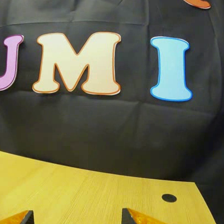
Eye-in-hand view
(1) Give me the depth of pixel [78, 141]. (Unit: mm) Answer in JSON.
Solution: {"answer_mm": 708}
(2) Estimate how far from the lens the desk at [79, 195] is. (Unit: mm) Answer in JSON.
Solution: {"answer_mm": 473}
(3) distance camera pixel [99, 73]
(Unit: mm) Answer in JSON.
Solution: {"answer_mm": 688}
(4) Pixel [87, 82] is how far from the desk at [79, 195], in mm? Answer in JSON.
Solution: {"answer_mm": 458}
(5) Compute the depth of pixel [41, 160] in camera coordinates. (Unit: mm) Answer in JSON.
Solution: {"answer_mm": 704}
